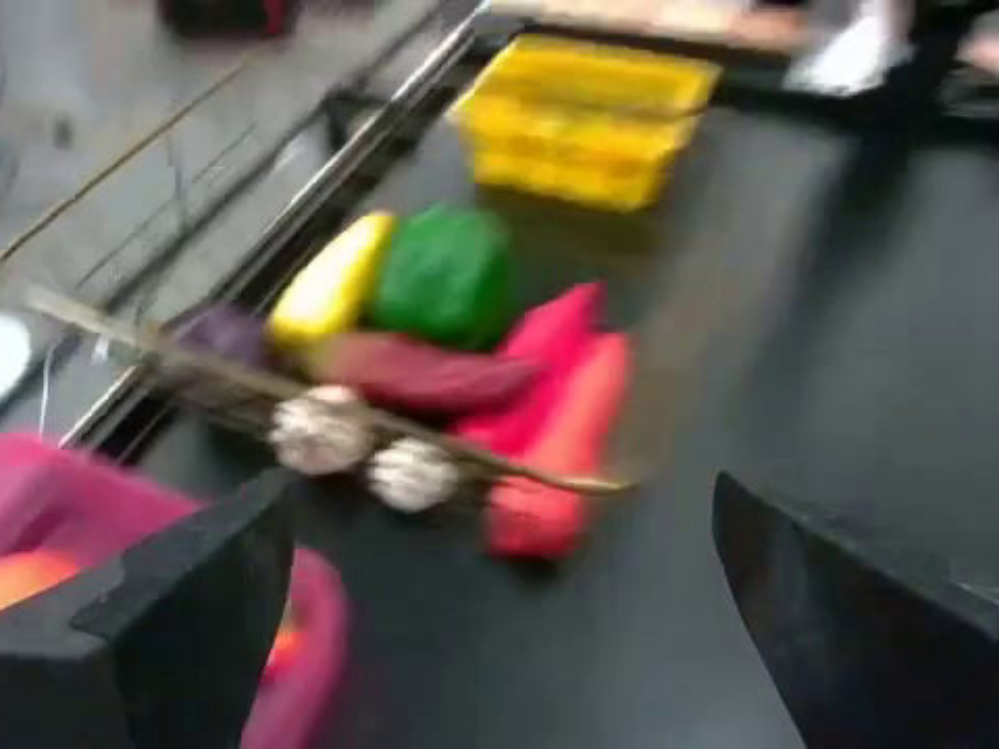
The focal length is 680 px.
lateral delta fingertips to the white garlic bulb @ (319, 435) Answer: Left 72 millimetres
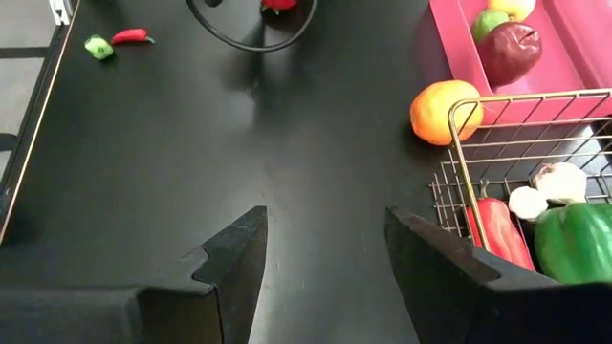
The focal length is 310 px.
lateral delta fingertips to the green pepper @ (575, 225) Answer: Right 232 millimetres
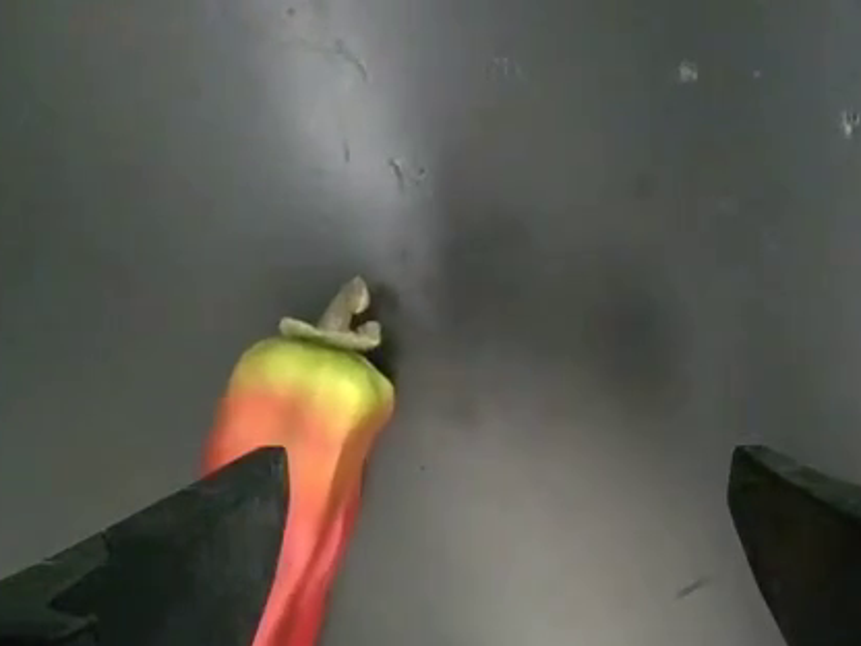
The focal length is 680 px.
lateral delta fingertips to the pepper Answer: Left 45 millimetres
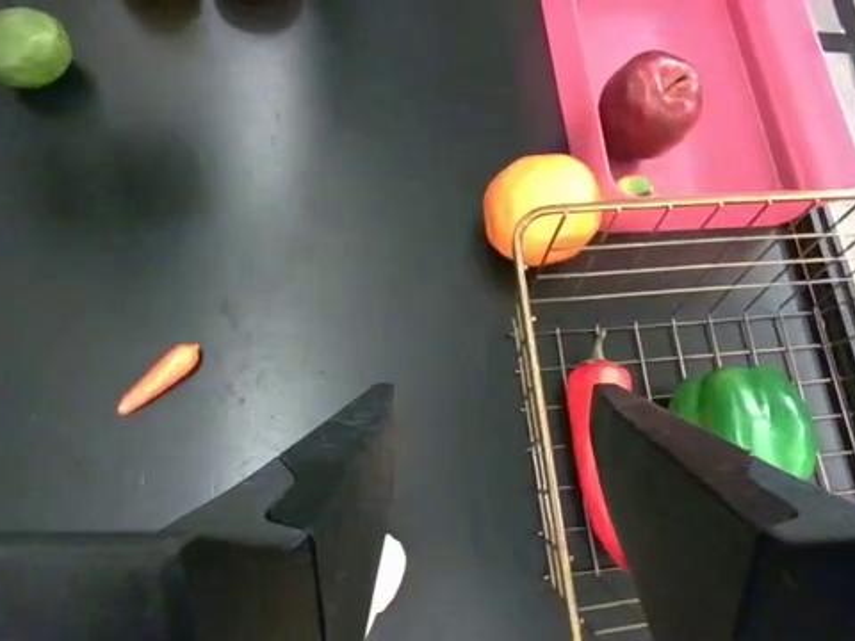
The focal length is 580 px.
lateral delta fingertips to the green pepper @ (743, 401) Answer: Right 151 millimetres
